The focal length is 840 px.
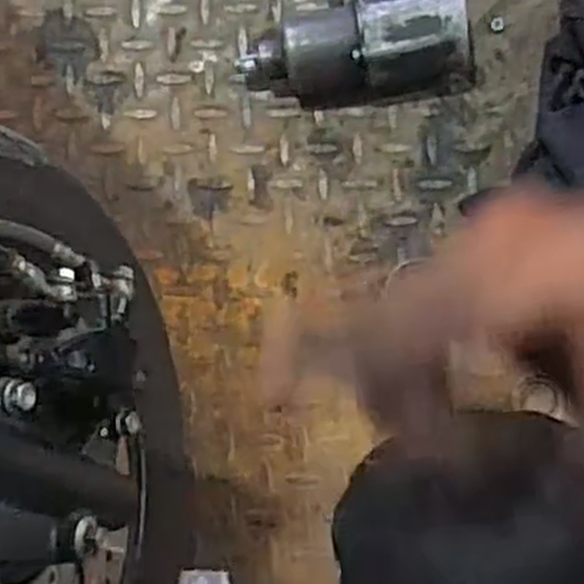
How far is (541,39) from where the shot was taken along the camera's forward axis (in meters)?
0.68

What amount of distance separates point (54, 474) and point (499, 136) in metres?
0.44

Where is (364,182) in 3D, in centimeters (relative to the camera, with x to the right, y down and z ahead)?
(6.0, -9.1, 69.7)

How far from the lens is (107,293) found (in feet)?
1.51

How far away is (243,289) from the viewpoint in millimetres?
698

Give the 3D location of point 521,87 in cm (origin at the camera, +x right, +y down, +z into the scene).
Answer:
(18.4, -16.5, 68.1)

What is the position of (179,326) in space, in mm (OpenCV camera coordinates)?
(-93, 28, 688)

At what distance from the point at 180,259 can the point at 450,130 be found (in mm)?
247

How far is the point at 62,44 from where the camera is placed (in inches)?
28.03

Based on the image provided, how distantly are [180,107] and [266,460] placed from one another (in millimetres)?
304

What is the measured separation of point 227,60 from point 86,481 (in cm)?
39.2

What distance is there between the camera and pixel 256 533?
0.70 meters

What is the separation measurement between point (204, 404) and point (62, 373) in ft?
0.90

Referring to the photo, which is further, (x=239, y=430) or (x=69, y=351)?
(x=239, y=430)

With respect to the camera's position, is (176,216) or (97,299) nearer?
(97,299)

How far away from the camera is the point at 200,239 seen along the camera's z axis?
70.0cm

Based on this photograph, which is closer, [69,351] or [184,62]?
[69,351]

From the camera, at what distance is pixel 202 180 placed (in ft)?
2.30

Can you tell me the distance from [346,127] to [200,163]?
12.6 centimetres

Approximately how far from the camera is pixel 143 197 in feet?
2.32

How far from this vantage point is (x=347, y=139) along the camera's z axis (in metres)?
0.70
